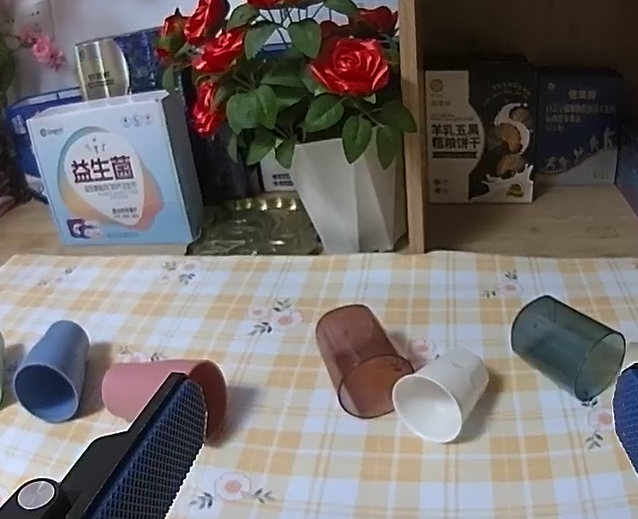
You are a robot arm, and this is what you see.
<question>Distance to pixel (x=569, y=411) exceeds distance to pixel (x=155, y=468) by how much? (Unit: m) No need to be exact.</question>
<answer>0.34 metres</answer>
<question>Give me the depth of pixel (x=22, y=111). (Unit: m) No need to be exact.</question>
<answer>1.02 metres</answer>
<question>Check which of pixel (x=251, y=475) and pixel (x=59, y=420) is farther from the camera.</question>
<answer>pixel (x=59, y=420)</answer>
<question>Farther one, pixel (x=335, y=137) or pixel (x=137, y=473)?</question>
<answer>pixel (x=335, y=137)</answer>
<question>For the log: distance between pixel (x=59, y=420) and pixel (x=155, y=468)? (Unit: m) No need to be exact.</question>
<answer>0.48 metres</answer>
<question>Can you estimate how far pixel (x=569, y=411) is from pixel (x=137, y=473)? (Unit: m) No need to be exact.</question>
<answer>0.44 metres</answer>
